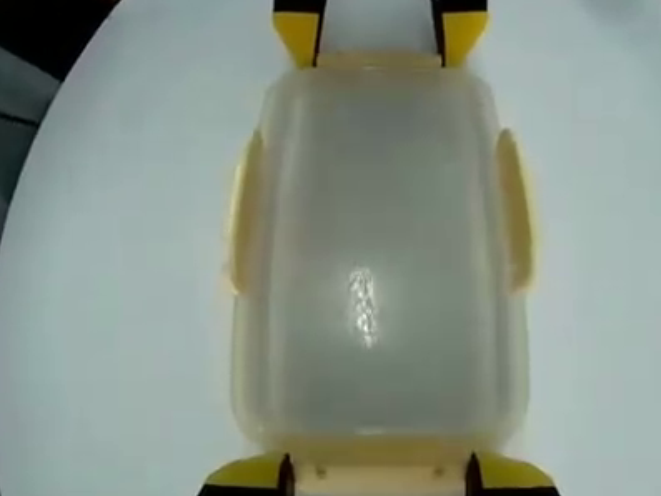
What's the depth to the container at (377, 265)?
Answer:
Depth: 12.7 centimetres.
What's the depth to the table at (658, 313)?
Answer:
Depth: 11.1 centimetres.
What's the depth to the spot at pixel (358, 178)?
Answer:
Depth: 13.9 centimetres.
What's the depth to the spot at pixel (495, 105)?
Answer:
Depth: 15.7 centimetres.
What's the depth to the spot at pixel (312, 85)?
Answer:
Depth: 16.0 centimetres.
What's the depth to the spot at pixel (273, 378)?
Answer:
Depth: 12.0 centimetres.
